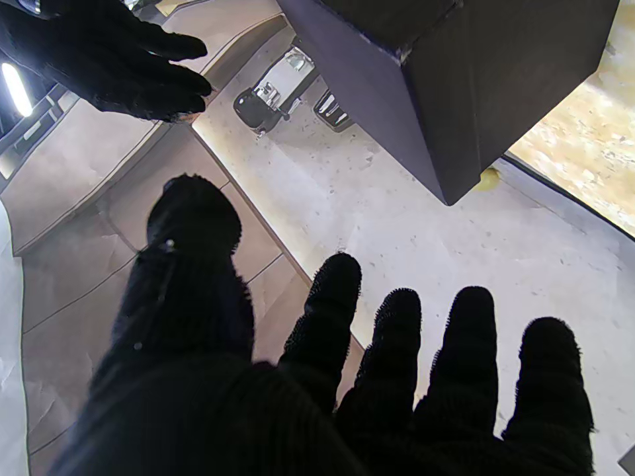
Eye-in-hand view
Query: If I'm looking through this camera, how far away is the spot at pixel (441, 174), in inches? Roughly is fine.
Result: 9 in.
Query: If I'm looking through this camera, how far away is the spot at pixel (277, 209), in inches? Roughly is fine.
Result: 24 in.
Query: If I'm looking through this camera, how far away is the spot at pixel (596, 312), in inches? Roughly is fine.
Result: 15 in.
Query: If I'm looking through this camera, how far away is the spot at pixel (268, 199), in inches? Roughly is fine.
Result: 25 in.
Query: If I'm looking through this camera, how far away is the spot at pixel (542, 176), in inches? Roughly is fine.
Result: 18 in.
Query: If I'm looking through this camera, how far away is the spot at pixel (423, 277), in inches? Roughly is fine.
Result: 18 in.
